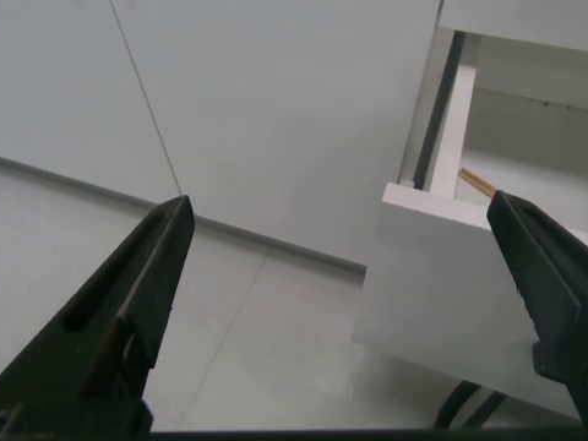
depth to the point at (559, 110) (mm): 551
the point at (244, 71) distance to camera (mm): 497
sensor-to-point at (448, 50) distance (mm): 403
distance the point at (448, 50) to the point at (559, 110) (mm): 266
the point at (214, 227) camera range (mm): 854
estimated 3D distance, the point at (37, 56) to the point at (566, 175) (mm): 763
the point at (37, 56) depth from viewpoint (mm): 612
